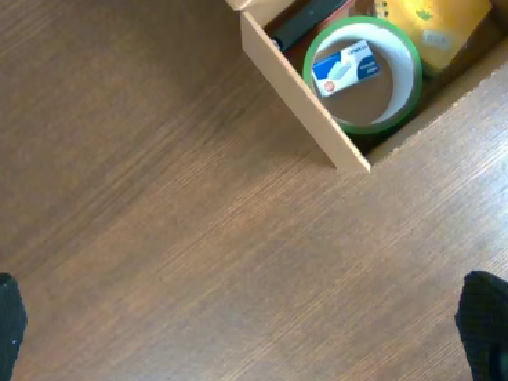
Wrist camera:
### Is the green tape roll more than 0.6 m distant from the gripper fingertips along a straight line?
nope

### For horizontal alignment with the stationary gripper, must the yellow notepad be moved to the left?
yep

